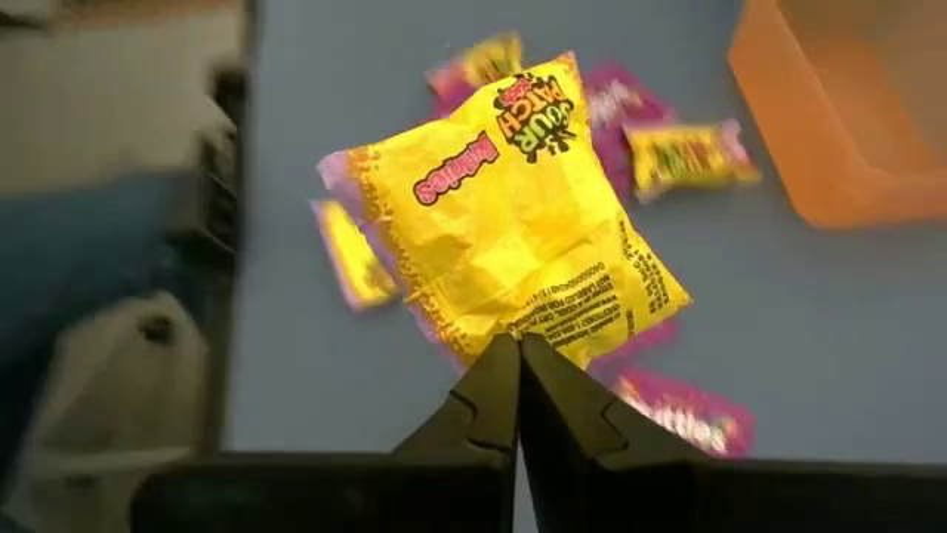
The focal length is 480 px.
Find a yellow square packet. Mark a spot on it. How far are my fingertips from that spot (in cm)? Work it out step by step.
Where the fingertips would meet: pixel (523, 350), depth ~ 10.9 cm
Yellow square packet: pixel (478, 199), depth ~ 11.0 cm
Forward = object depth - fingertip depth = 11.0 - 10.9 = 0.1 cm
Right of the fingertips ~ -1.0 cm
Down from the fingertips ~ -3.4 cm
Total distance = sqrt(forward**2 + right**2 + down**2) = sqrt(0.1**2 + (-1.0)**2 + (-3.4)**2) = 3.5 cm
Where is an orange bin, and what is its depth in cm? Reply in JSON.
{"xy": [836, 59], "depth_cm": 36.9}
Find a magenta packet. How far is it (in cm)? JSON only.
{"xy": [702, 416], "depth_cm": 26.4}
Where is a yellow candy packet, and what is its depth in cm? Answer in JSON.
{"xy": [366, 283], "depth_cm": 29.8}
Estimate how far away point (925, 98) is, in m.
0.332
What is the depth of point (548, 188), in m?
0.114
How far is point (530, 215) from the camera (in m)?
0.112
